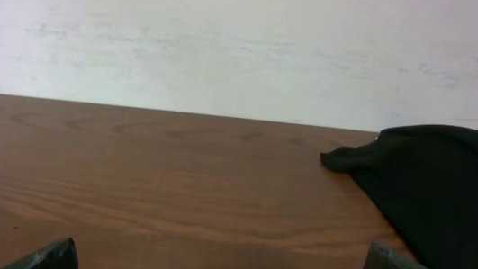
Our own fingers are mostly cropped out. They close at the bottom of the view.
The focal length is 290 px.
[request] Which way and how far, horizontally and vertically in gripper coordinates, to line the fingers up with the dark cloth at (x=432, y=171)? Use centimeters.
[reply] right: 26.2 centimeters, down: 9.5 centimeters
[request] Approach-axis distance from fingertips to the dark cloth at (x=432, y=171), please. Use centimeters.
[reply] 25.1 centimeters
